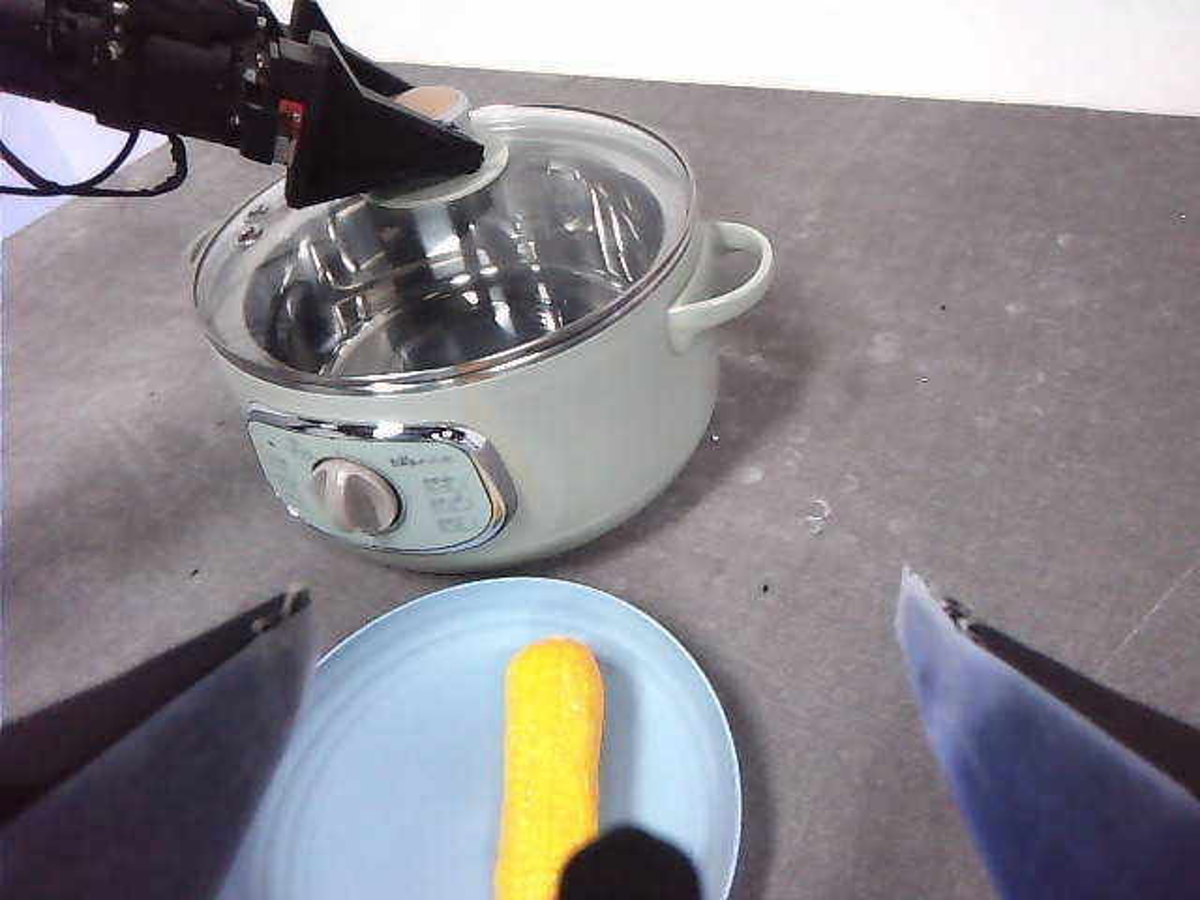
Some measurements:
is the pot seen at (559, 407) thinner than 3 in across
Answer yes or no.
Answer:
No.
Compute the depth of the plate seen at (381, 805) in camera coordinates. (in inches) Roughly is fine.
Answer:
14 in.
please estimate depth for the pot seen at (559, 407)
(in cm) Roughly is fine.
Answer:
34 cm.
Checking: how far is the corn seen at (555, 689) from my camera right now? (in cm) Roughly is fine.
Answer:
34 cm.
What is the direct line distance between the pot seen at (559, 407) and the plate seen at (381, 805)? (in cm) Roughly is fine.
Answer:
18 cm.
